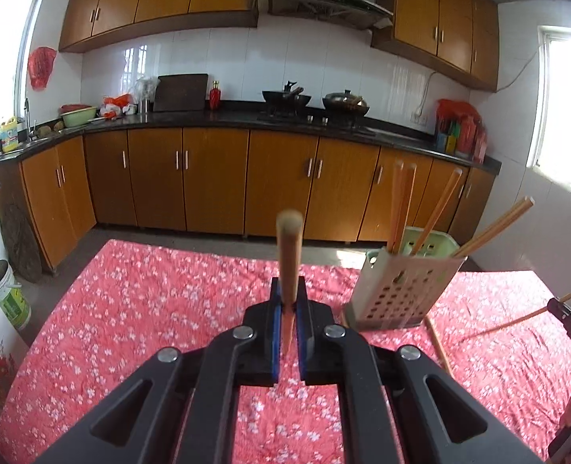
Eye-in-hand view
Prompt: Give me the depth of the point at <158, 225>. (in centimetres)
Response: Approximately 147.1 cm.

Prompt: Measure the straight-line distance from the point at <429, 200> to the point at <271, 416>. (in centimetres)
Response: About 169.5 cm, straight-line.

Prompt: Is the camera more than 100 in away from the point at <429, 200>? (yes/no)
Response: No

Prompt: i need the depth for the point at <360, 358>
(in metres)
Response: The point at <360, 358> sits about 0.061 m away.

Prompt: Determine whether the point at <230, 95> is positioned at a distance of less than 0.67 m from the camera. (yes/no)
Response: No

